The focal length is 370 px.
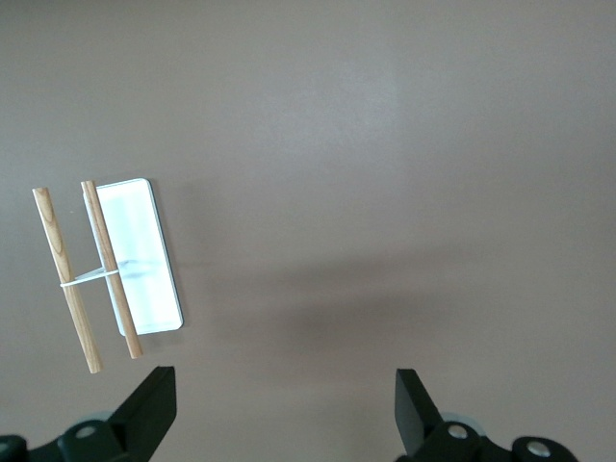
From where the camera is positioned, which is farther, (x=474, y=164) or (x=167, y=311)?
(x=167, y=311)

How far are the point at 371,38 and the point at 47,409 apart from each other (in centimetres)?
80.8

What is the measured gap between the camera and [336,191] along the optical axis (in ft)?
1.77

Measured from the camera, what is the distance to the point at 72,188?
0.57 meters

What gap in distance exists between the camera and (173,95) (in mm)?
532

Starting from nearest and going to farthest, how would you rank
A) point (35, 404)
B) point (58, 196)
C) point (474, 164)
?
point (474, 164), point (58, 196), point (35, 404)

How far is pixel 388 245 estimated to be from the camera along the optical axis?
0.55m

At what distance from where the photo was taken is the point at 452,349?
22.61 inches

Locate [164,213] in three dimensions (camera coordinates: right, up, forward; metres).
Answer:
(-0.224, 0.034, 0.567)

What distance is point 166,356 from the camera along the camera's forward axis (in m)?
0.61

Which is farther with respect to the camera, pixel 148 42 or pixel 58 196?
pixel 58 196

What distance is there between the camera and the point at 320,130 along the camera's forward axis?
526 mm

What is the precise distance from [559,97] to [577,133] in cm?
5.4

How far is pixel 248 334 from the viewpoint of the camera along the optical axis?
59.6 cm

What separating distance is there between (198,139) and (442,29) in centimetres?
36.5

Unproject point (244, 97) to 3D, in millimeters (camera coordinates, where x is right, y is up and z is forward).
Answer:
(-93, 194, 525)

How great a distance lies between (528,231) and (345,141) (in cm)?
29.3

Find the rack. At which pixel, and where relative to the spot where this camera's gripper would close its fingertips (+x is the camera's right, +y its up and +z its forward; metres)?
[111, 269], offset (-0.248, 0.017, 0.316)
